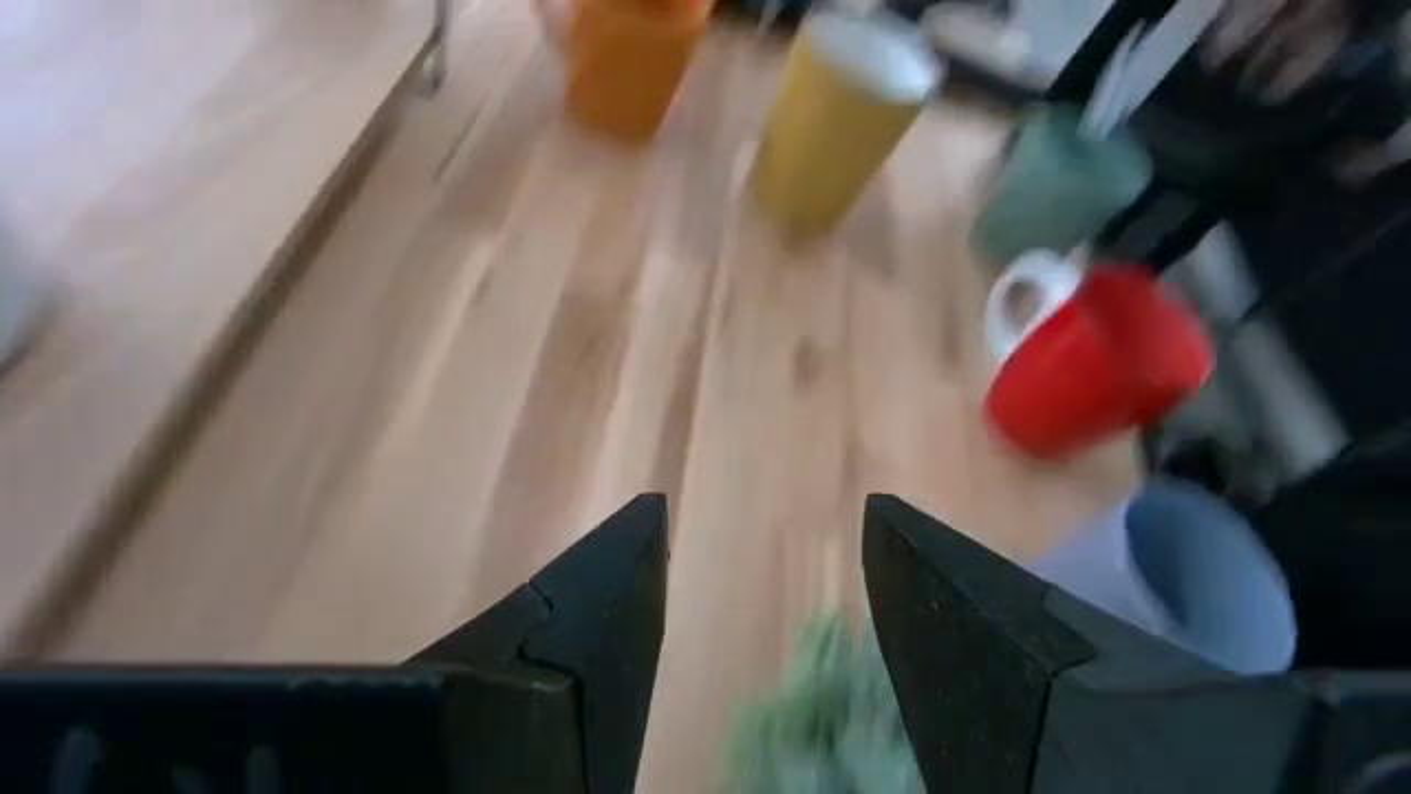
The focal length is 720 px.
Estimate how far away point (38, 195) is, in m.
0.29
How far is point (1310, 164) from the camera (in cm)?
72.9
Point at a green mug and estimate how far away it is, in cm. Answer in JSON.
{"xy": [1070, 179], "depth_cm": 48.4}
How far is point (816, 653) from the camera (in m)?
0.33
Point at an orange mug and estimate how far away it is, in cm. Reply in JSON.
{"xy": [625, 40], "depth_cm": 43.1}
